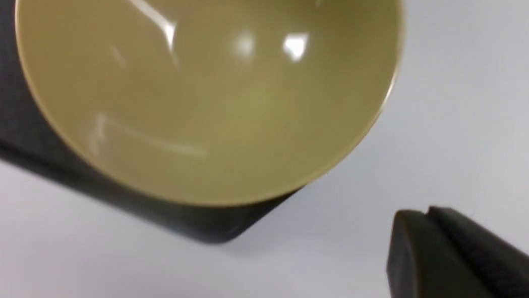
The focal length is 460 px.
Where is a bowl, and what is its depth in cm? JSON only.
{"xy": [208, 42], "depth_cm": 33.4}
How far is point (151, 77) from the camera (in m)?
0.322
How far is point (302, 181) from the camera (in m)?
0.259
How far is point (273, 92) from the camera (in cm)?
32.6
